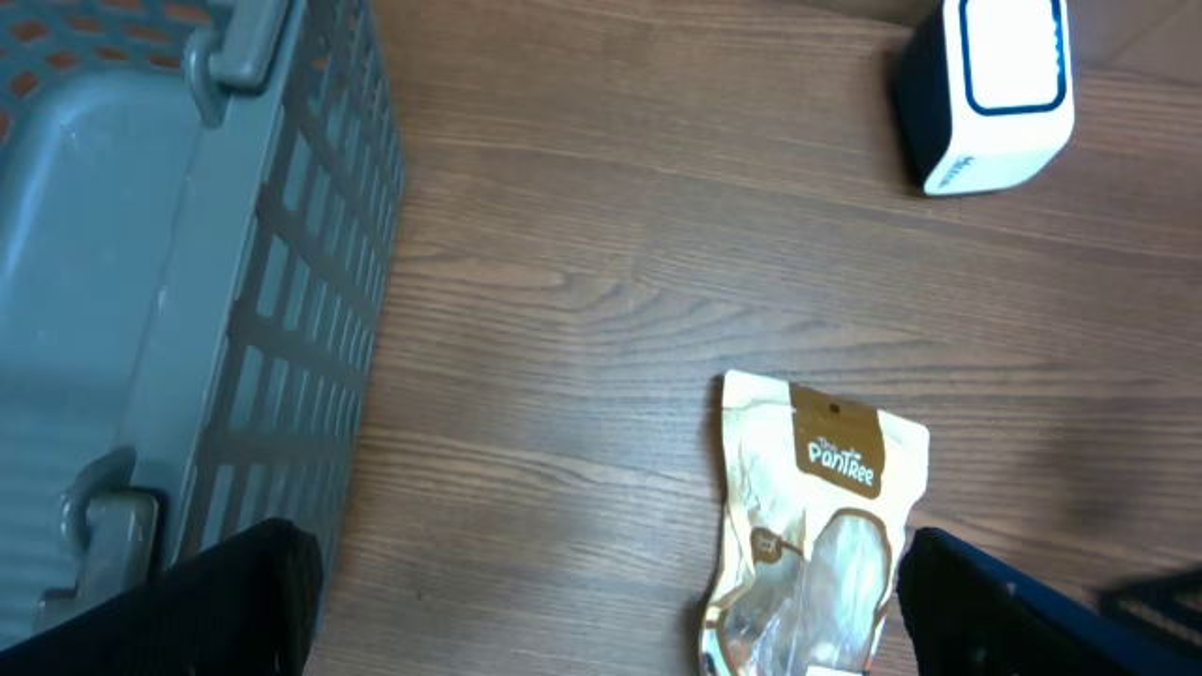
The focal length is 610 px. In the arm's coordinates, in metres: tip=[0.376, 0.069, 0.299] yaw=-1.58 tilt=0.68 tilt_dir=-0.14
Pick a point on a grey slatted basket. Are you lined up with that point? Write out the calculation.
Grey slatted basket: pixel (201, 194)
Spot straight below the gripper: (552, 492)
Error right in the image: about -0.099 m
Error up in the image: about 0.082 m
Image right, in the arm's axes = (cos(yaw), sin(yaw)) = (cos(-1.58), sin(-1.58)) = (-0.009, -1.000)
Image up, in the arm's axes = (-sin(yaw), cos(yaw)) = (1.000, -0.009)
Move = error right * image right + error up * image up = -0.099 * (-0.009, -1.000) + 0.082 * (1.000, -0.009) = (0.083, 0.098) m
Target = tip + move = (0.376, 0.069) + (0.083, 0.098) = (0.459, 0.167) m
Distance to move = sqrt(0.083^2 + 0.098^2) = 0.128 m
Lined up (within 0.02 m)? 0.128 >= 0.02, so no
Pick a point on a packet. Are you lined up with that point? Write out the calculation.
Packet: pixel (823, 453)
Spot straight below the gripper: (552, 492)
Error right in the image: about 0.165 m
Error up in the image: about 0.026 m
Image right, in the arm's axes = (cos(yaw), sin(yaw)) = (cos(-1.58), sin(-1.58)) = (-0.009, -1.000)
Image up, in the arm's axes = (-sin(yaw), cos(yaw)) = (1.000, -0.009)
Move = error right * image right + error up * image up = 0.165 * (-0.009, -1.000) + 0.026 * (1.000, -0.009) = (0.025, -0.165) m
Target = tip + move = (0.376, 0.069) + (0.025, -0.165) = (0.401, -0.096) m
Distance to move = sqrt(0.025^2 + (-0.165)^2) = 0.167 m
Lined up (within 0.02 m)? 0.167 >= 0.02, so no
